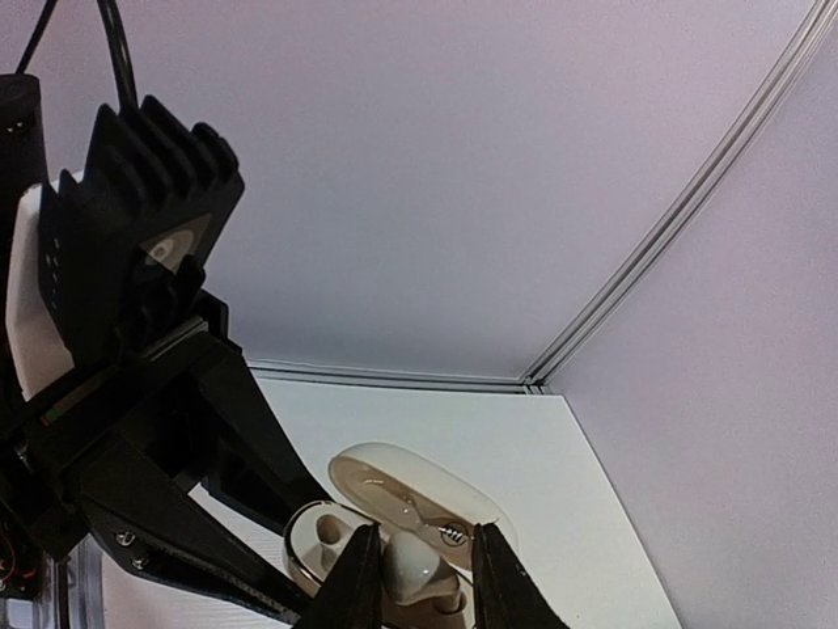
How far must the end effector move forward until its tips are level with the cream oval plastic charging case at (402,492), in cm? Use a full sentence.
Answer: Along where the gripper points, the separation between its tips and the cream oval plastic charging case at (402,492) is 1.2 cm.
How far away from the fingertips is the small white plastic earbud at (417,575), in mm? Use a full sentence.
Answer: The Euclidean distance from the gripper fingertips to the small white plastic earbud at (417,575) is 8 mm.
